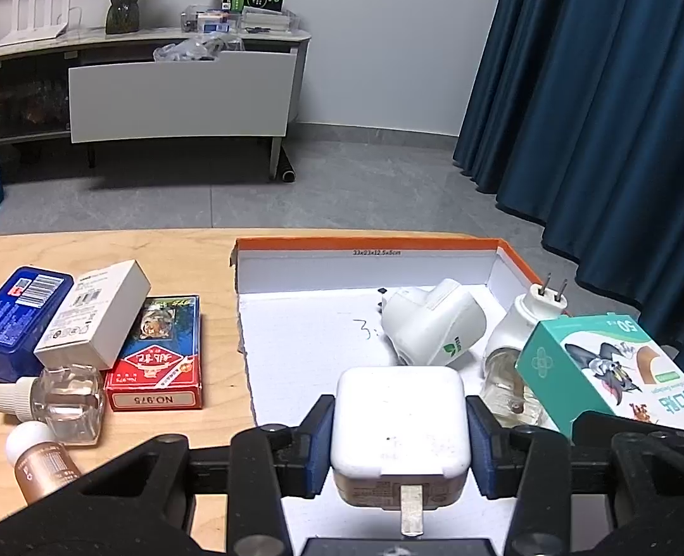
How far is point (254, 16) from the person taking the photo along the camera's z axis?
130.8 cm

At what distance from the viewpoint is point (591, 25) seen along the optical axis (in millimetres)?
1122

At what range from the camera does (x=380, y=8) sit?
151.4 cm

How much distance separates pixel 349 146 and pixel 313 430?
5.815 feet

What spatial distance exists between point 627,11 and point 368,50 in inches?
37.01

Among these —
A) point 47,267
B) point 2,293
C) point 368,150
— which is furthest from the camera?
point 368,150

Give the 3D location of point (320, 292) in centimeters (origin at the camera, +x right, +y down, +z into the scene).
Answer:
(-1.7, 1.1, 37.9)

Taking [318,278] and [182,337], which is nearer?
[182,337]

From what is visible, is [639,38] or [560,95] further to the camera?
[560,95]

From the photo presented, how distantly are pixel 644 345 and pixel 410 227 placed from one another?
117.0cm

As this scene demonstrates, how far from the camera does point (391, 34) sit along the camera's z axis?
1.585 metres

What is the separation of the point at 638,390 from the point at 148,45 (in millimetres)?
1344

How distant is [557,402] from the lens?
18.3cm

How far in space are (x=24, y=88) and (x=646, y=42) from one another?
1749mm

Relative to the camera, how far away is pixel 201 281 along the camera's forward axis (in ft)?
1.233

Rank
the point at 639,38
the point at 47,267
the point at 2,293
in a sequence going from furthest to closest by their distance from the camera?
1. the point at 639,38
2. the point at 47,267
3. the point at 2,293

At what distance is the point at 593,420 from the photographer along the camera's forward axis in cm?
15.6

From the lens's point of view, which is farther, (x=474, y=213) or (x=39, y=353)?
(x=474, y=213)

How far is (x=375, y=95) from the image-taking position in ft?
5.700

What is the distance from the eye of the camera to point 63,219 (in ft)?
3.697

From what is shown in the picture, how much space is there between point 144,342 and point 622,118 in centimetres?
128.0

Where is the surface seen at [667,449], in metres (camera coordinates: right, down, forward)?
(0.068, 0.037, 0.078)

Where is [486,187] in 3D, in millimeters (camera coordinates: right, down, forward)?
(523, -335, 1652)
